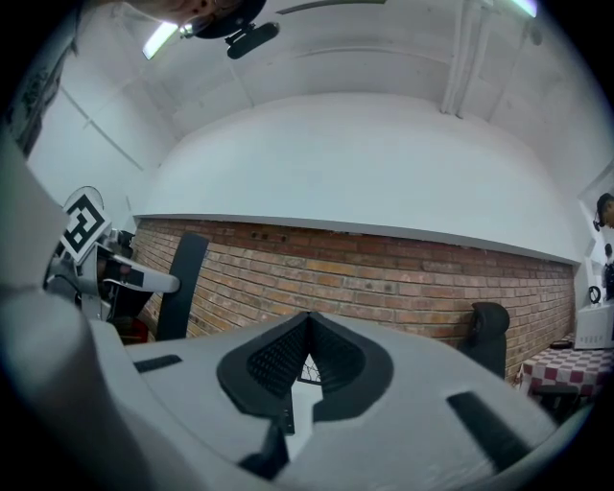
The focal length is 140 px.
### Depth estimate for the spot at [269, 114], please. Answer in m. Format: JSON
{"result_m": 1.197}

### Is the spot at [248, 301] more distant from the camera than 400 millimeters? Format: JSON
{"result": true}

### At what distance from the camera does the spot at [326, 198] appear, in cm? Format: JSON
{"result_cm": 63.7}

